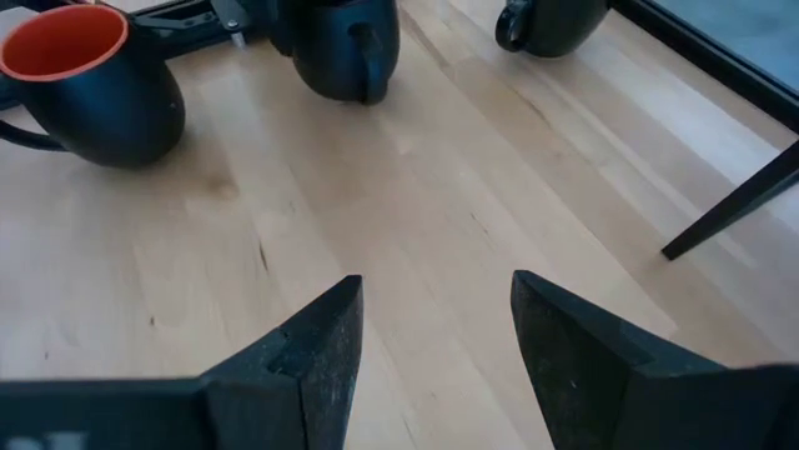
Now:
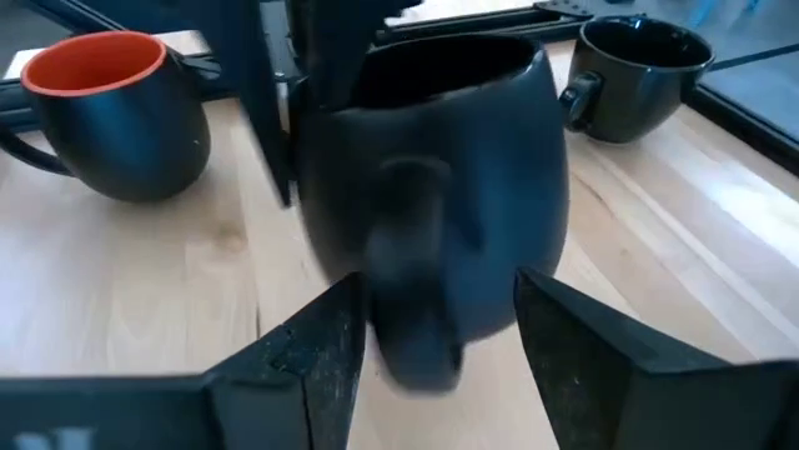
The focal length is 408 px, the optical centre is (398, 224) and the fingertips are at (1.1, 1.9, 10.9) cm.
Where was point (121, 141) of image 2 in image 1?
[106, 115]
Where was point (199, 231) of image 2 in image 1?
[192, 187]
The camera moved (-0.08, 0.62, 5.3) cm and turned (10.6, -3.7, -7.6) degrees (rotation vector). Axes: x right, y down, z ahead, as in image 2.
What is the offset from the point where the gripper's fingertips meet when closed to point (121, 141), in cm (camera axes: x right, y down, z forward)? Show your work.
Same point in image 1: (106, 115)
Lens distortion: small
Corrected for the turn = (106, 115) rotated by (-10.6, 3.7, 7.6) degrees = (165, 163)
Shift in x = 165 - 121 = 44 px
Pixels from centre = 165 - 398 = -233 px
Depth = (focal length * move right - pixels from centre * move ahead) / shift = (408 * (-0.08) - (-233) * 5.3) / 44 = (-32.64 - (-1234.9)) / 44 = 1202.26 / 44 = 27.3 cm
Right of the camera: about -18.8 cm
Down from the camera: about -5.6 cm
Offset = (right, down, depth) - fingertips = (-18.8, -5.6, 27.3) - (1.1, 1.9, 10.9) = (-19.9, -7.5, 16.4) cm
Between the fingers? no
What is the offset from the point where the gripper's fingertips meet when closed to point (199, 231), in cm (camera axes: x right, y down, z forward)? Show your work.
Same point in image 1: (192, 187)
Lens distortion: small
Corrected for the turn = (192, 187) rotated by (-10.6, 3.7, 7.6) degrees = (227, 238)
Shift in x = 227 - 199 = 28 px
Pixels from centre = 227 - 398 = -171 px
Depth = (focal length * move right - pixels from centre * move ahead) / shift = (408 * (-0.08) - (-171) * 5.3) / 28 = (-32.64 - (-906.3)) / 28 = 873.66 / 28 = 31.2 cm
Right of the camera: about -15.4 cm
Down from the camera: about 0.6 cm
Offset = (right, down, depth) - fingertips = (-15.4, 0.6, 31.2) - (1.1, 1.9, 10.9) = (-16.5, -1.3, 20.3) cm
Between the fingers? no
